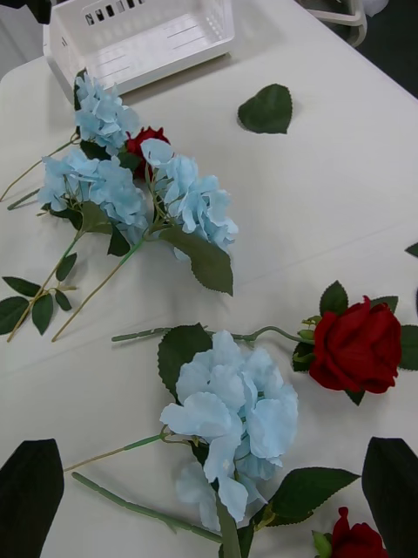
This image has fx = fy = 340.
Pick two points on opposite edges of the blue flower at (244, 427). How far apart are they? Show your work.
Actual span ≈ 12.1 cm
Edges: (193, 358), (275, 469)
Span in the image = √((275 - 193)² + (469 - 358)²) = 138 px
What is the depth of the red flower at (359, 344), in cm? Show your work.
Actual span ≈ 7.6 cm
Edges: (314, 338), (401, 350)
Span in the image = √((401 - 314)² + (350 - 338)²) = 88 px
Distance = focal length · actual span / span in the image = 340 · 7.6 / 88 = 29.4 cm
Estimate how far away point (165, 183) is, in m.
0.391
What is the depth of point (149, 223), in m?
0.489
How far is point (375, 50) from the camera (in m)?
1.740
